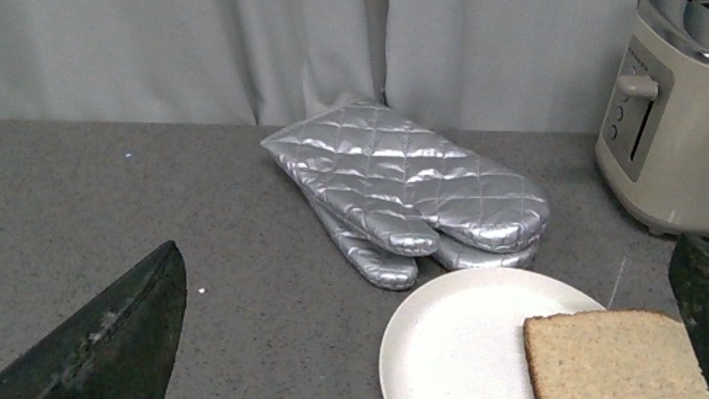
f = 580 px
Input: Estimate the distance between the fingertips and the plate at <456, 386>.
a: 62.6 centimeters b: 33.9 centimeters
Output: b
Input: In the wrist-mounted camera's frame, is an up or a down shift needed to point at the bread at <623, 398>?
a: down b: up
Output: a
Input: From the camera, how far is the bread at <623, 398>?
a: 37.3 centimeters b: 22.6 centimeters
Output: a
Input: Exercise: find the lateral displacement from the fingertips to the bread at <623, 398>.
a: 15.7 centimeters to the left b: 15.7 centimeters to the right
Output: b
